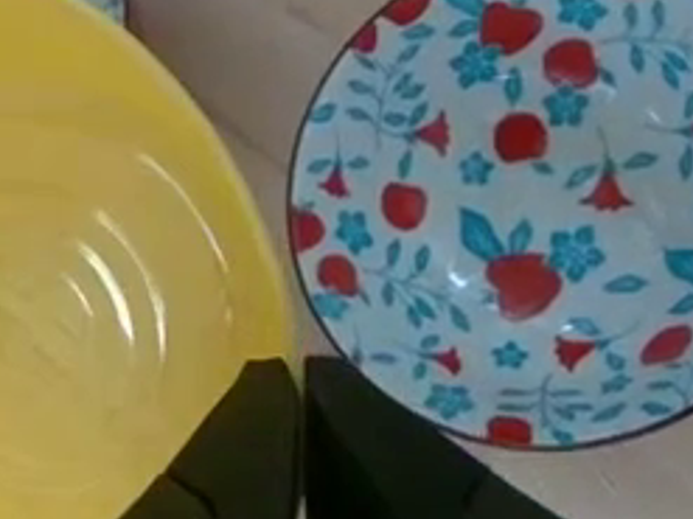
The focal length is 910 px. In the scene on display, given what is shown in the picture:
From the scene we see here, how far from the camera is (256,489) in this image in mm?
71

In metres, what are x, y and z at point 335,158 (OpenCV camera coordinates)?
(-0.004, -0.027, 0.246)

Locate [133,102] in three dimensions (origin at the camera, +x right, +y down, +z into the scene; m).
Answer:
(-0.032, -0.024, 0.135)

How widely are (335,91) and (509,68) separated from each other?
5.1 centimetres

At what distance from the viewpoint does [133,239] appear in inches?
5.68

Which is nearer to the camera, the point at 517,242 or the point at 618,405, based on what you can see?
the point at 618,405

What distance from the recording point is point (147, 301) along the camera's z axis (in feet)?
0.475

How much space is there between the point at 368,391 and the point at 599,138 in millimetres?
181

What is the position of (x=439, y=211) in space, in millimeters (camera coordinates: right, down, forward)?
(26, -14, 269)

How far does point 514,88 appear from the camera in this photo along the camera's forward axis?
0.261 meters

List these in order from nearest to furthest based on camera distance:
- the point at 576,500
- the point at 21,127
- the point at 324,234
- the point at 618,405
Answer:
1. the point at 21,127
2. the point at 618,405
3. the point at 324,234
4. the point at 576,500

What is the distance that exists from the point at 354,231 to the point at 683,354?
0.086 metres

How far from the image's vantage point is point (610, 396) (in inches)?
8.81

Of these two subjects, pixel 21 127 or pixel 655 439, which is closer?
pixel 21 127

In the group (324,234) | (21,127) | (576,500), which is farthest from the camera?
(576,500)

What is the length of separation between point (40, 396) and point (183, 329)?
0.099ft

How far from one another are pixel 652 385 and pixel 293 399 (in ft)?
0.479

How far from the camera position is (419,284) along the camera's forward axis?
0.262 metres

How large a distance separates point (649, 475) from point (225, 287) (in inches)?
6.45

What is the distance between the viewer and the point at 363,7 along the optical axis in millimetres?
297

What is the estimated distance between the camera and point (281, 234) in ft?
0.978

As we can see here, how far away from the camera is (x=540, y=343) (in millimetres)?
253
